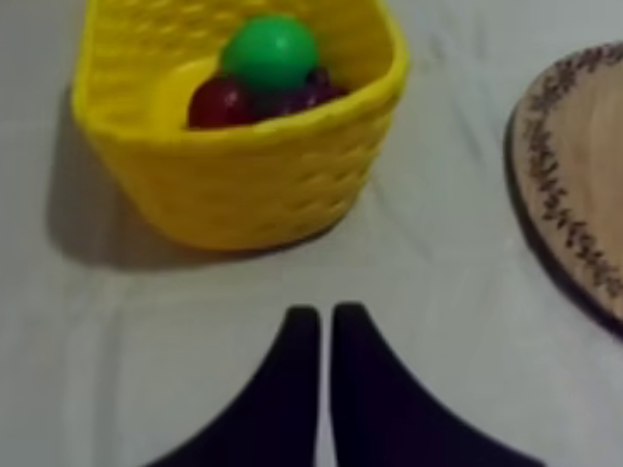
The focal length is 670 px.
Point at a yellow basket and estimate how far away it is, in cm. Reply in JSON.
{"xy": [246, 186], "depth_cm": 34.1}
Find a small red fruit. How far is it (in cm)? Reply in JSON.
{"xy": [219, 107], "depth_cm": 42.4}
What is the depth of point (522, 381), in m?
0.33
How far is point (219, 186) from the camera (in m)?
0.34
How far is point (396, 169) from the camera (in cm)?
44.4
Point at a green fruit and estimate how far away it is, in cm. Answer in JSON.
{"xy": [271, 49], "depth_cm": 44.8}
